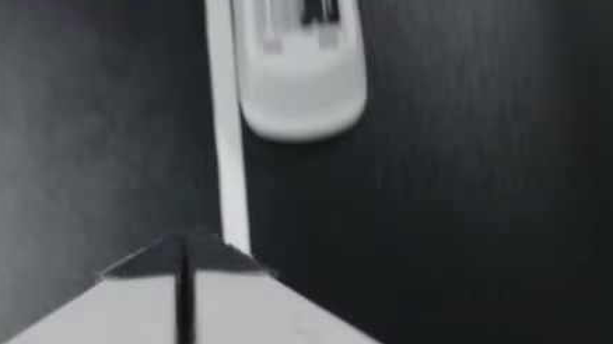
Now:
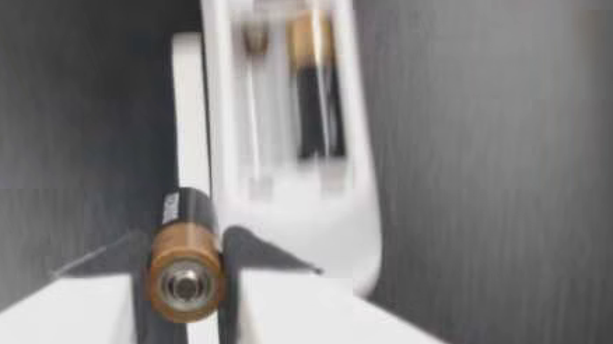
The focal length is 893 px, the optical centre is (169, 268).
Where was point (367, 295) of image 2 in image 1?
[358, 126]
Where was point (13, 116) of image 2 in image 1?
[78, 2]
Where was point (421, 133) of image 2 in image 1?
out of view
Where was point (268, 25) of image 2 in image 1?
out of view
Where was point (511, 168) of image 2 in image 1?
[470, 20]
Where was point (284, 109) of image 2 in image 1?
out of view
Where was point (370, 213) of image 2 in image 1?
[357, 63]
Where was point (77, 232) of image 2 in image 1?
[135, 91]
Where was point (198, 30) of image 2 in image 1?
out of view
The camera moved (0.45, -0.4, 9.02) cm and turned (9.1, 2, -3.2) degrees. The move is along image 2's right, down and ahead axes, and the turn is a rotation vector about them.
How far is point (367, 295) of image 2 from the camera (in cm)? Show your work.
Same point in image 1: (358, 126)
Lens distortion: small
Without the rotation = (358, 126) rotated by (-9.1, -2, 3.2) degrees = (327, 279)
Shift in x = 327 - 367 = -40 px
Pixels from centre = 327 - 169 = 158 px
Depth = (focal length · move right - pixels from centre · move ahead) / shift = (893 · 0.45 - 158 · 9.02) / (-40) = (401.85 - 1425.16) / (-40) = -1023.31 / (-40) = 25.6 cm
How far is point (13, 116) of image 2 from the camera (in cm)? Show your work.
Same point in image 1: (78, 2)
Lens distortion: small
Without the rotation = (78, 2) rotated by (-9.1, -2, 3.2) degrees = (61, 145)
Shift in x = 61 - 13 = 48 px
Pixels from centre = 61 - 169 = -108 px
Depth = (focal length · move right - pixels from centre · move ahead) / shift = (893 · 0.45 - (-108) · 9.02) / 48 = (401.85 - (-974.16)) / 48 = 1376.01 / 48 = 28.7 cm
